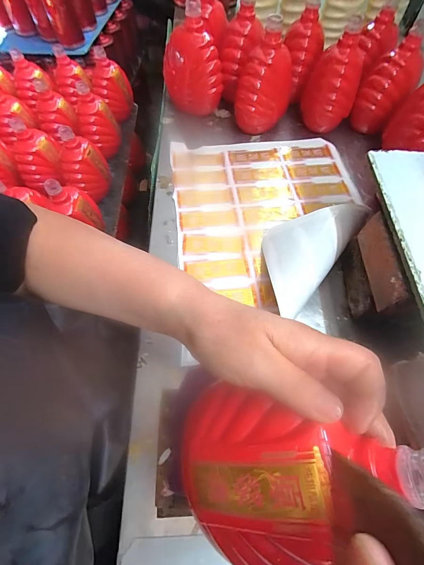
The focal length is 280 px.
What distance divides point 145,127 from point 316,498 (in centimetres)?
181.4

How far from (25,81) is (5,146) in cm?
22.1

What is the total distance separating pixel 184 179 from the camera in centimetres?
52.3

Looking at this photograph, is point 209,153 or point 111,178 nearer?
point 209,153

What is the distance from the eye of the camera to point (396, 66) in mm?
496

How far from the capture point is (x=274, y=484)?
0.523 ft

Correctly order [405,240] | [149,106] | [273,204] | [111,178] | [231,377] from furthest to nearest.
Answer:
[149,106]
[111,178]
[273,204]
[405,240]
[231,377]

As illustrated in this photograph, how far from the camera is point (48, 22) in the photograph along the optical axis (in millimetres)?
900

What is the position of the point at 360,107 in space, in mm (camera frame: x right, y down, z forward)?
(288, -340, 548)

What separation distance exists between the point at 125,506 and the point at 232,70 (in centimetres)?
73.3

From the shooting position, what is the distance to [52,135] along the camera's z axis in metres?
0.72

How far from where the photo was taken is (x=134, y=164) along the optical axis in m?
0.96

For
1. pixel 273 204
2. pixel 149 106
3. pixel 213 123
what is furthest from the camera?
pixel 149 106

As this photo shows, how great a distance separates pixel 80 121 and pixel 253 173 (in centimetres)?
47.7

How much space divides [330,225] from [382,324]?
0.502 ft

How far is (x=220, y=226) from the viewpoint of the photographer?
46.9 centimetres

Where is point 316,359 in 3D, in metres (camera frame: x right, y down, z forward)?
(0.064, 0.047, 0.172)

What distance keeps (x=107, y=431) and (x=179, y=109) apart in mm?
631

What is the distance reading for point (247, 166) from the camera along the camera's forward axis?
548 millimetres

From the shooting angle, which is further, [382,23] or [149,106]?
[149,106]

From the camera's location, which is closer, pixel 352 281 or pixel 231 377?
pixel 231 377

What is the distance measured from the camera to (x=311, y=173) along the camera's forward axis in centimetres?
53.2

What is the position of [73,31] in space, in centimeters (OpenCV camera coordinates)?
(-44.7, -81.2, 91.5)
